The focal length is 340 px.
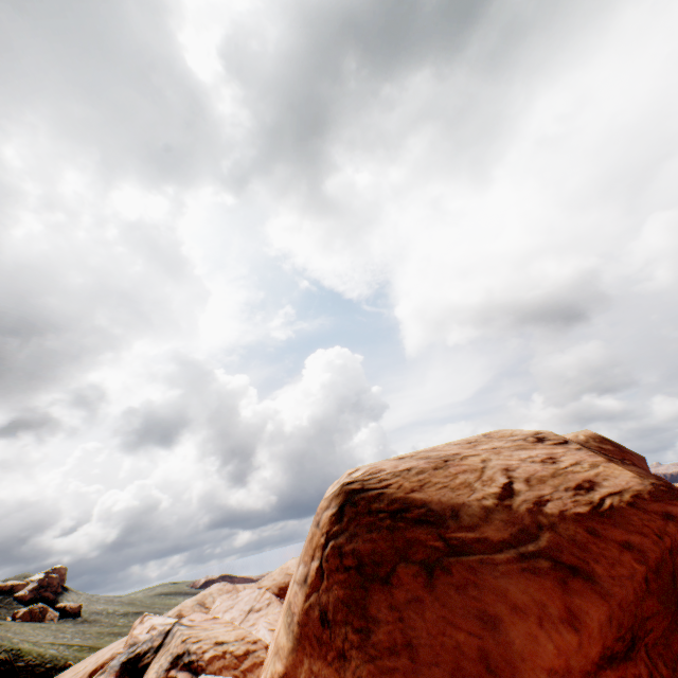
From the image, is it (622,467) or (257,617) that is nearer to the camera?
(622,467)

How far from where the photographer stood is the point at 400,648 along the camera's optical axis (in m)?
6.11

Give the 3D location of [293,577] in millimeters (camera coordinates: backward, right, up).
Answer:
(-9352, -1242, -6590)

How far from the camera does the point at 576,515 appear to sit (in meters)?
7.05

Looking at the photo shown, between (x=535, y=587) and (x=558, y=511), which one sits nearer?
(x=535, y=587)

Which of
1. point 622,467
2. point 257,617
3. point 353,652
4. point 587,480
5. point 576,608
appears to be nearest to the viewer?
point 576,608

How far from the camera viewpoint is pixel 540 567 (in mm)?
6266

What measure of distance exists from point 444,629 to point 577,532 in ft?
10.7

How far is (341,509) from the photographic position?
809cm

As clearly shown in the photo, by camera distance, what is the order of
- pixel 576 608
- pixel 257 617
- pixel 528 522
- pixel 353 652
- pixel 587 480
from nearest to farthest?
1. pixel 576 608
2. pixel 353 652
3. pixel 528 522
4. pixel 587 480
5. pixel 257 617

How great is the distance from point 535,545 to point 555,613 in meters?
1.11

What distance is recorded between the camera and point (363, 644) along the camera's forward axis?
21.0ft

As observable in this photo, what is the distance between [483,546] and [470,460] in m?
3.26

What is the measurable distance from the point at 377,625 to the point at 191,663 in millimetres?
12624

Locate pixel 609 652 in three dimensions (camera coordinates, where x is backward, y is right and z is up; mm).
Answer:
(-5836, 4660, -5389)

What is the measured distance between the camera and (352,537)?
7.54m

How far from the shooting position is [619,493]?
754cm

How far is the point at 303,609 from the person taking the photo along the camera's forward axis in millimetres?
7609

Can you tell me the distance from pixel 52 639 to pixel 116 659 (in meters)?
74.3

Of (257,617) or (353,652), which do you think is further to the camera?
(257,617)

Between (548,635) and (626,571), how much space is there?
6.50ft

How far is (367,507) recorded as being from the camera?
7875 mm

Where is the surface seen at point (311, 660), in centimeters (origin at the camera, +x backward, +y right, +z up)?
(-706, -56, -669)
